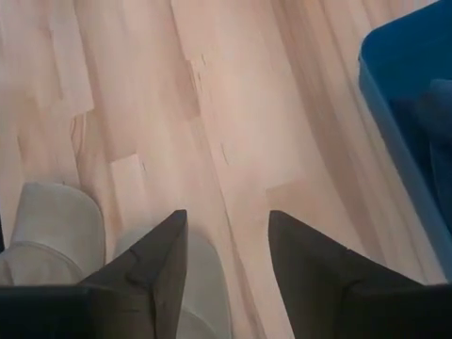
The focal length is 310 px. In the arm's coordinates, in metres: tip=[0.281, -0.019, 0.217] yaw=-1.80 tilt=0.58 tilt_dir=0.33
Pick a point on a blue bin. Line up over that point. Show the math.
Blue bin: at (443, 42)
Going straight down, the gripper lands at: (282, 213)
Offset right in the picture ≈ 0.154 m
Offset up in the picture ≈ 0.162 m
Picture right, in the arm's axes = (cos(yaw), sin(yaw)) = (cos(-1.80), sin(-1.80)) = (-0.227, -0.974)
Picture up, in the arm's axes = (-sin(yaw), cos(yaw)) = (0.974, -0.227)
Move = offset right × picture right + offset up × picture up = 0.154 × (-0.227, -0.974) + 0.162 × (0.974, -0.227) = (0.123, -0.187) m
New position = tip + move = (0.281, -0.019) + (0.123, -0.187) = (0.404, -0.206) m
Distance to move = √(0.123² + (-0.187)²) = 0.224 m
Lined up to begin with (within 0.02 m)? 0.224 ≥ 0.02, so no
